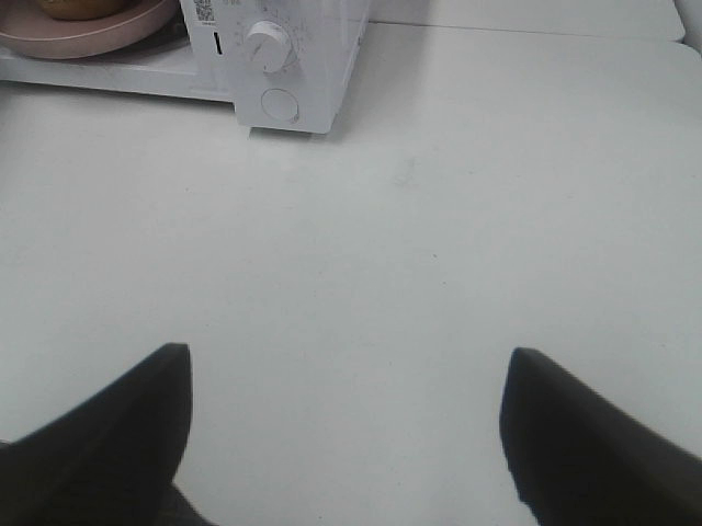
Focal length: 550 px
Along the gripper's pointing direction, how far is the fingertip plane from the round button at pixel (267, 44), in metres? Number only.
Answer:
0.368
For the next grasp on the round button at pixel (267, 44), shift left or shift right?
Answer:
left
